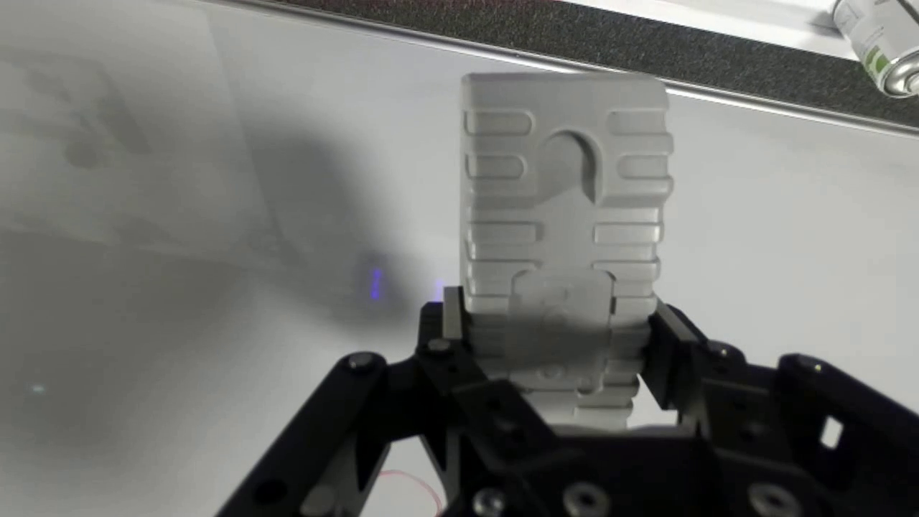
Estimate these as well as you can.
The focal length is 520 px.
the grey block width estimate ... 5.3 centimetres
camera depth of the whiteboard ... 55.8 centimetres
the grey block length estimate ... 9.5 centimetres
estimated depth of the grey block ... 13.9 centimetres
